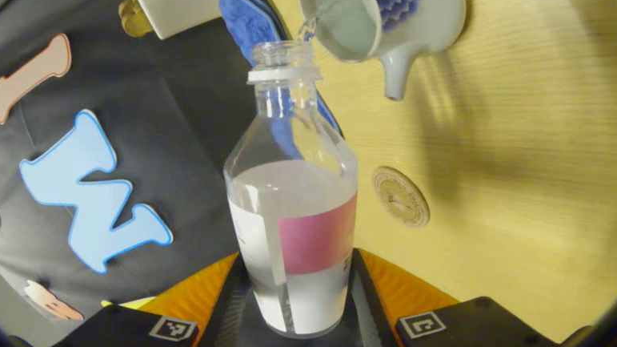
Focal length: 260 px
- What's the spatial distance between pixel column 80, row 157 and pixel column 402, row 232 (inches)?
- Around 27.2 inches.
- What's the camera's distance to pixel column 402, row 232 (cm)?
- Depth: 38.3 centimetres.
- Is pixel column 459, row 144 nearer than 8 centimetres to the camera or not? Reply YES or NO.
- NO.
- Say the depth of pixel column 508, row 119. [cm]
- Estimated at 13.2 centimetres.
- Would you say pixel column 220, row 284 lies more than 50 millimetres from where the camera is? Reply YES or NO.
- YES.
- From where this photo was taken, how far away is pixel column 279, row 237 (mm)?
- I'd say 99 millimetres.
